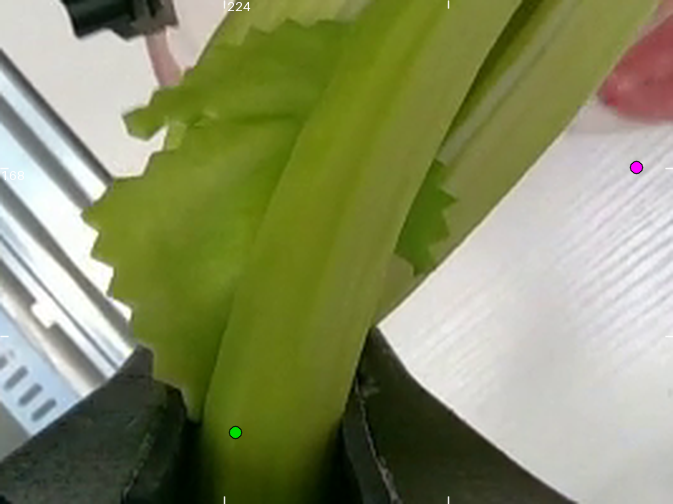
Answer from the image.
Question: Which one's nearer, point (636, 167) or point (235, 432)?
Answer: point (235, 432)

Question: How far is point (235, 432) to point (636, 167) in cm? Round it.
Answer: 35 cm

